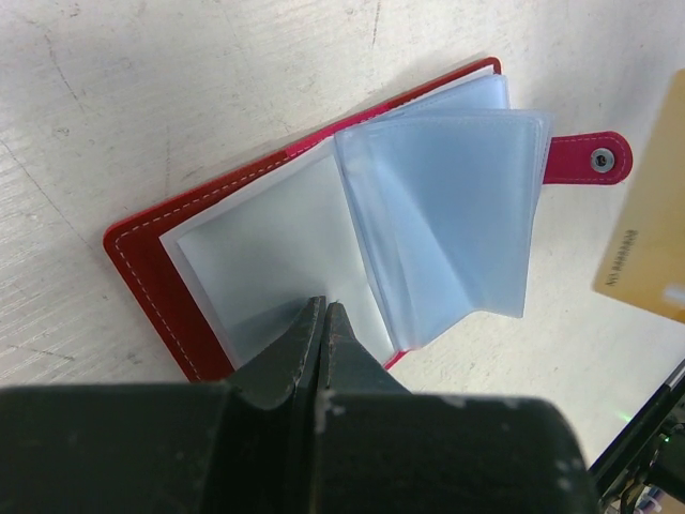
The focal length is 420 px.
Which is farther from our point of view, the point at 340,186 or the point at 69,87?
the point at 340,186

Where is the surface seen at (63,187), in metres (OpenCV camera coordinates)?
(-0.071, -0.019, 0.107)

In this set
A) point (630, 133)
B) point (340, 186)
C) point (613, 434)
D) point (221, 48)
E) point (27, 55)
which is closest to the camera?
point (27, 55)

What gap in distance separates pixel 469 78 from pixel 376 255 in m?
0.080

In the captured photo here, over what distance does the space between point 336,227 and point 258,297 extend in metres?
0.037

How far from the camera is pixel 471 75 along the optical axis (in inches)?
6.59

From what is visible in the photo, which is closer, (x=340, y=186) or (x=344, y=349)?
(x=344, y=349)

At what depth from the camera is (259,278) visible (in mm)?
142

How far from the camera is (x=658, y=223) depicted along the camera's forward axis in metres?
0.147

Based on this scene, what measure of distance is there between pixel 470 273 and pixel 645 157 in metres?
0.073

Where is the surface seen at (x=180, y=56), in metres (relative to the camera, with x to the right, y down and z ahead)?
(-0.043, -0.056, 0.113)

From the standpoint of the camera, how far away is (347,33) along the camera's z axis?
137 mm

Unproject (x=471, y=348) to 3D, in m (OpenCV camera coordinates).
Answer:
(0.068, 0.045, 0.218)

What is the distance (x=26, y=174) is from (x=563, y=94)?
0.220 metres

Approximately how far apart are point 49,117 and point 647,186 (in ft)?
0.606

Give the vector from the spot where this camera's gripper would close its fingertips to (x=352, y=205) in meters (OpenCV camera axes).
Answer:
(0.009, -0.038, 0.003)

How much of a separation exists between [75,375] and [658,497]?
0.530m

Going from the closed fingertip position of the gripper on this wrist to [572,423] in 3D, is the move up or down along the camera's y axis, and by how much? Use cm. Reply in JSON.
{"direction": "down", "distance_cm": 10.3}

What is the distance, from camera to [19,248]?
0.106 meters

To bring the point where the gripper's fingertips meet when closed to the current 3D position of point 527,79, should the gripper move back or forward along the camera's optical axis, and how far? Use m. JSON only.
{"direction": "forward", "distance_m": 0.037}

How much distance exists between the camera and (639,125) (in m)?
0.247

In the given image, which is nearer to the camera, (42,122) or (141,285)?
(42,122)

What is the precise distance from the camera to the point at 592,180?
0.552ft

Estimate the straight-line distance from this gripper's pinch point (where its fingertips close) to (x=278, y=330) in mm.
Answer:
19

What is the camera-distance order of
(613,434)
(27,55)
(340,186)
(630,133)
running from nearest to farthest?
(27,55) < (340,186) < (630,133) < (613,434)

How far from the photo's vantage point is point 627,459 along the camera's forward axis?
37.5 centimetres

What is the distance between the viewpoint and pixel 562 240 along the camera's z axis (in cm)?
23.6
